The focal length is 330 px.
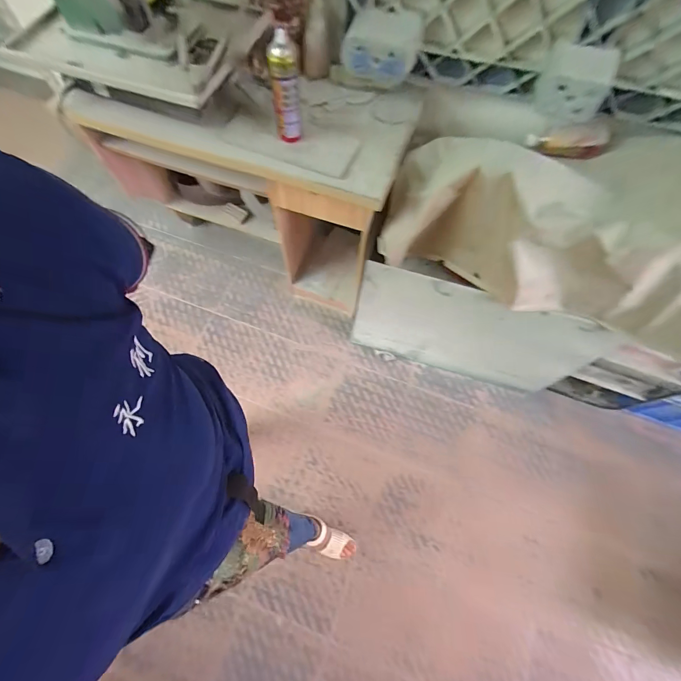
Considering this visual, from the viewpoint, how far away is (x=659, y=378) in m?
1.141

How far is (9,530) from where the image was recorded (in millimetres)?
148

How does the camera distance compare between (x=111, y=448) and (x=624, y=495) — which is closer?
(x=111, y=448)

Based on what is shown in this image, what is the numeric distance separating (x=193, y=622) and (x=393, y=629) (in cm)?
65.8

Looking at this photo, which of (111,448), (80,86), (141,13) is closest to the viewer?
(111,448)

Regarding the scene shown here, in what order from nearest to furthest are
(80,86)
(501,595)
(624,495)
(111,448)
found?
(111,448)
(80,86)
(501,595)
(624,495)

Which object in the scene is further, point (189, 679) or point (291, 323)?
point (291, 323)

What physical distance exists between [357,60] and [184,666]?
6.077ft

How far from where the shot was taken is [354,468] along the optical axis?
1.280 metres

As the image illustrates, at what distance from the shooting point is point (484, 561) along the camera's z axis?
45.93 inches

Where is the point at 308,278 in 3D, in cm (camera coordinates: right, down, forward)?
(-14.1, -27.0, 148.2)

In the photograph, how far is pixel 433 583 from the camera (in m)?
1.123

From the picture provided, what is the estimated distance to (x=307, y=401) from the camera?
53.84 inches

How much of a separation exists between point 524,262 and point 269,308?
1042 mm

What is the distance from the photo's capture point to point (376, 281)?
3.506 feet

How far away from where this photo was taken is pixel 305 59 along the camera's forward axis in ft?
3.210

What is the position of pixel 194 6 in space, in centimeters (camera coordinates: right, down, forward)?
(-42.6, -97.1, 99.5)

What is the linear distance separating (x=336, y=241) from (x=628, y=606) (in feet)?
5.927

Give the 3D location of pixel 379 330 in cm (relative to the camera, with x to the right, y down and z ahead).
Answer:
(15.4, -3.8, 133.5)

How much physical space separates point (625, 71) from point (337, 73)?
71.8cm

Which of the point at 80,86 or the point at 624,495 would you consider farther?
the point at 624,495

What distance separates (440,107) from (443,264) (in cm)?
45.6

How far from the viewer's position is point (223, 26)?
39.98 inches
